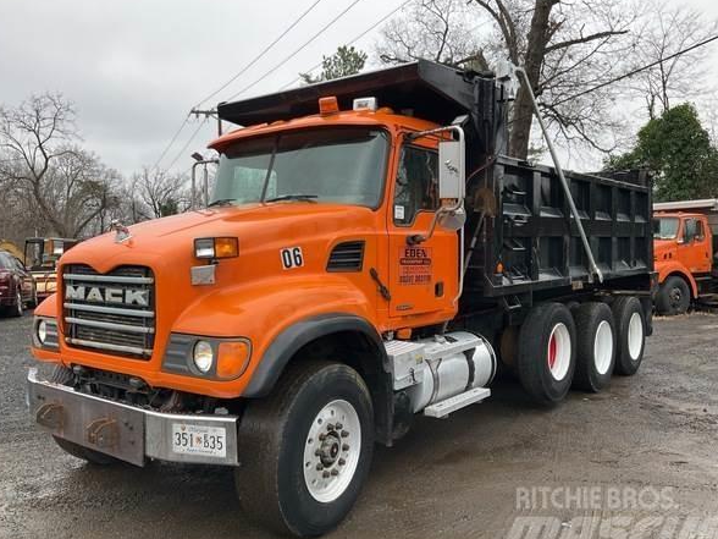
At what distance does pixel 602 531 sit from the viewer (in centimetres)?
388

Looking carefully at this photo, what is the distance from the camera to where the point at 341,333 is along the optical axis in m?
4.15

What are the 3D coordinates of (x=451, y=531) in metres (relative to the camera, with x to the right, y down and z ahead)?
(0.56, 1.60, 3.89)

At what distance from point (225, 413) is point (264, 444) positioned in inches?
11.2

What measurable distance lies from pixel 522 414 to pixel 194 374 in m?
4.06

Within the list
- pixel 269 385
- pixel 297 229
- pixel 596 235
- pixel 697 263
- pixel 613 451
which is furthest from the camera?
pixel 697 263

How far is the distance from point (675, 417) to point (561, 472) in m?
2.21

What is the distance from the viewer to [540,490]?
4493 millimetres

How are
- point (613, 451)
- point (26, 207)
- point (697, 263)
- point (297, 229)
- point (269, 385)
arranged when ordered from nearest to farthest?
point (269, 385) → point (297, 229) → point (613, 451) → point (697, 263) → point (26, 207)

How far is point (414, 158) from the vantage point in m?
4.90

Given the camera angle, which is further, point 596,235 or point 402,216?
point 596,235

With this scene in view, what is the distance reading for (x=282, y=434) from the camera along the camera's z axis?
3520mm

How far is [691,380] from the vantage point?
26.4ft

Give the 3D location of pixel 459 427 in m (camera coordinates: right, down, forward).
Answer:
(0.96, 1.50, 6.06)

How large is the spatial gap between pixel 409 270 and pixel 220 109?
251 centimetres

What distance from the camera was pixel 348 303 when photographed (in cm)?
410

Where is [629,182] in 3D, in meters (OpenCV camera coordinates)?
(3.66, -1.17, 8.67)

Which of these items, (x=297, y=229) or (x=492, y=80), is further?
(x=492, y=80)

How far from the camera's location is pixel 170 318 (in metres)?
3.59

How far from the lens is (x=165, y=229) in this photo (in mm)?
4108

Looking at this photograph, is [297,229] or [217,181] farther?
[217,181]

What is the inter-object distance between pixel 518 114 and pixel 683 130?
33.5 ft

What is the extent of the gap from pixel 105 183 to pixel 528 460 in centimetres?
5568
